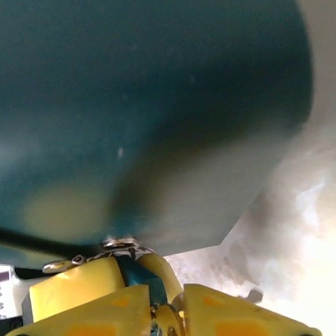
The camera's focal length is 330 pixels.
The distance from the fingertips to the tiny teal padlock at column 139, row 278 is 0.01m.
